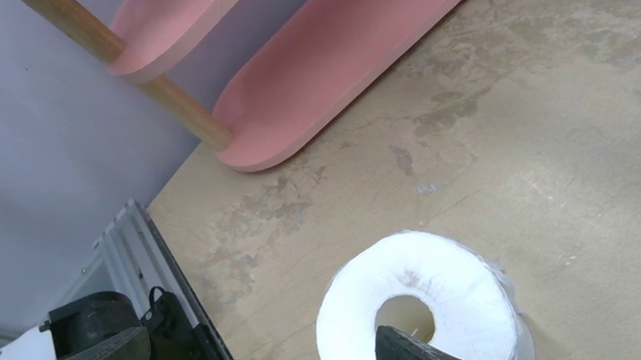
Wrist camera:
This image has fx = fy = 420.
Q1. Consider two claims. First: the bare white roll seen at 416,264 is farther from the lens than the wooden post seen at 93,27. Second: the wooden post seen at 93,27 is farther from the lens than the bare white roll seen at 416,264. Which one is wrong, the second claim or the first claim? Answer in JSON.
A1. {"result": "the first claim"}

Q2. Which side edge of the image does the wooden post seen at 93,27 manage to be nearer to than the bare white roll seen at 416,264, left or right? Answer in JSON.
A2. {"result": "left"}

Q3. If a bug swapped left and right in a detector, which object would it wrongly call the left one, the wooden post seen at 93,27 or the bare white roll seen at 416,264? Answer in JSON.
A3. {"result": "the bare white roll"}

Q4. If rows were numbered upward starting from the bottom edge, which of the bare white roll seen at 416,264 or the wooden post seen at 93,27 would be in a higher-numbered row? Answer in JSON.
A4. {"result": "the wooden post"}

